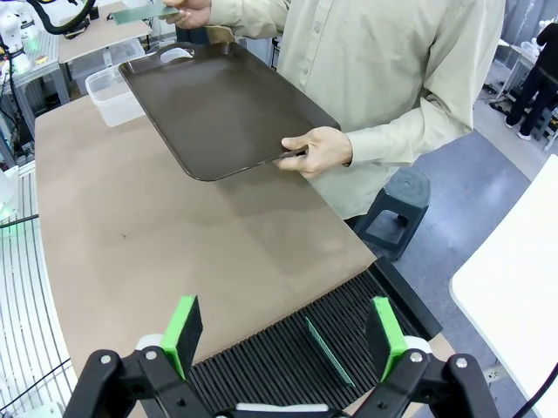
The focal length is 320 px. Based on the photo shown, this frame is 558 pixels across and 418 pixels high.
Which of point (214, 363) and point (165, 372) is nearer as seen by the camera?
point (165, 372)

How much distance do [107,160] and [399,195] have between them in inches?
47.14

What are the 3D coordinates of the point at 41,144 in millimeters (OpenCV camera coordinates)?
(-685, -210, 696)

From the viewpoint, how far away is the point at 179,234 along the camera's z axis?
586 millimetres

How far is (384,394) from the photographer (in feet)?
0.25

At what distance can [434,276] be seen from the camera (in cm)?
158.6

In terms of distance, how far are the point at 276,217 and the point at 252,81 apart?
29.6 centimetres

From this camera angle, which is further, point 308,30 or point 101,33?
point 101,33

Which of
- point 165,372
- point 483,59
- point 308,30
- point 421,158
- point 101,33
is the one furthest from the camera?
point 421,158

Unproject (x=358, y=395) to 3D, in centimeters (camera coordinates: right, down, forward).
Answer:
(12.4, 27.9, 42.2)

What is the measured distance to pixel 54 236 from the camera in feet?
1.78

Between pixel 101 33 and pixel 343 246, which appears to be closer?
pixel 343 246

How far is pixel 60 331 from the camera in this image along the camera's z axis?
55.3 cm

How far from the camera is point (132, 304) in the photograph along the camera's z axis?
49.1 centimetres

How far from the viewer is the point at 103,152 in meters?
0.70

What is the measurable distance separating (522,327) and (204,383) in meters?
0.67

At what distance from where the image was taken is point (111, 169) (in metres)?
0.67

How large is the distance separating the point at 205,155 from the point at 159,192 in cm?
22.8

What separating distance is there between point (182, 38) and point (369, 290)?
308.2cm

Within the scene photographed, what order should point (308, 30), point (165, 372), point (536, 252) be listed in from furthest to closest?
point (536, 252) > point (308, 30) > point (165, 372)

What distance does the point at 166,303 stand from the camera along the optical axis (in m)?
0.50

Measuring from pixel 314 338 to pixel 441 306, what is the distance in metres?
1.32

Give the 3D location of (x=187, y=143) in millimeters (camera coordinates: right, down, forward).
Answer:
(-149, -121, 481)
